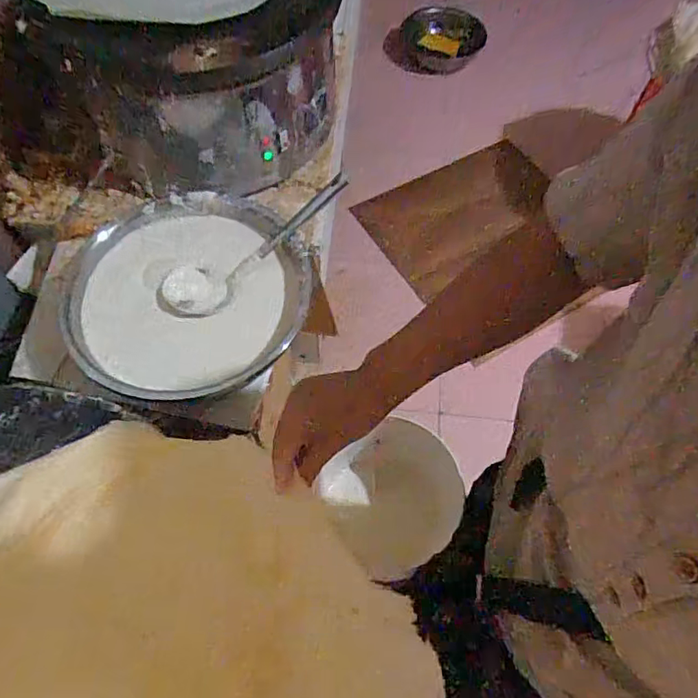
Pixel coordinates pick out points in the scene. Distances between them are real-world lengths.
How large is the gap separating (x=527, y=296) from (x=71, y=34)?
0.780 m

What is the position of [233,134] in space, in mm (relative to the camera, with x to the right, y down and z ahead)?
(-205, -379, 948)

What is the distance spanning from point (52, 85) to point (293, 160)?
0.417 m

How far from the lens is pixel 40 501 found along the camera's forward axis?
1.806ft

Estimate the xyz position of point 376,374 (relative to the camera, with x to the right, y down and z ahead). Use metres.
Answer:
(0.026, 0.025, 0.513)

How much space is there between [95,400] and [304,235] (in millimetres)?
503

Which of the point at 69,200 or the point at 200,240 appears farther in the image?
the point at 69,200

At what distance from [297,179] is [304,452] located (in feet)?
2.430

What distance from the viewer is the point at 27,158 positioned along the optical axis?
957 millimetres

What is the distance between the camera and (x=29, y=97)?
2.870 feet

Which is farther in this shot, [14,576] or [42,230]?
[42,230]

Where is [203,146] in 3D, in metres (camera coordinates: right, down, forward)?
(-0.261, -0.363, 0.962)

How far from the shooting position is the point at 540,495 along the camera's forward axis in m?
0.505

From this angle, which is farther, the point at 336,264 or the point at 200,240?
the point at 336,264

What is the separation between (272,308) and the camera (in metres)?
0.892

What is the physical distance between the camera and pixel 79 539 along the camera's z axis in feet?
1.788

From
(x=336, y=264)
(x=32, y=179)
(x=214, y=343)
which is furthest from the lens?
(x=336, y=264)

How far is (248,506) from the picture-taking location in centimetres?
59.4

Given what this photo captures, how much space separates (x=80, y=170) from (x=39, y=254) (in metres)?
0.207

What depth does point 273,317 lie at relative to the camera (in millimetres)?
903

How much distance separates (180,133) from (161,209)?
0.140 metres

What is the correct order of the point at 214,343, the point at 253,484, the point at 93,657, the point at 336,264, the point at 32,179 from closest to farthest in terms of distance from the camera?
the point at 93,657 < the point at 253,484 < the point at 214,343 < the point at 32,179 < the point at 336,264

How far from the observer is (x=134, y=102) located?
88.8 cm
